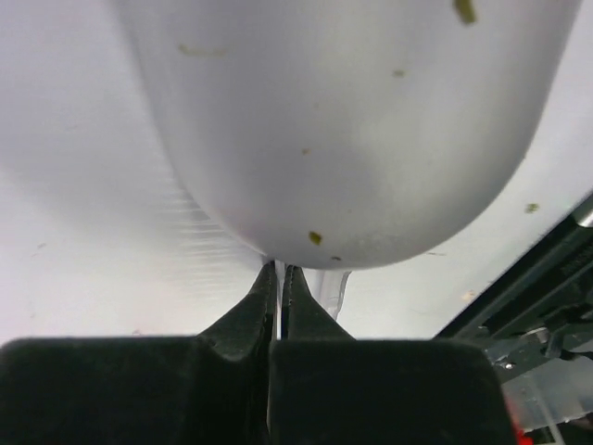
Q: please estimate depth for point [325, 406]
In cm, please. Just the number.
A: 3.0
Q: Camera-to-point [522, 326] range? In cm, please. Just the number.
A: 21.8
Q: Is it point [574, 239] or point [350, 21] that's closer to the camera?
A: point [350, 21]
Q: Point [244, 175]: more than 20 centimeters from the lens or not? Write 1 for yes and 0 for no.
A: 0
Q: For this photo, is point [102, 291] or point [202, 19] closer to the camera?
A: point [202, 19]
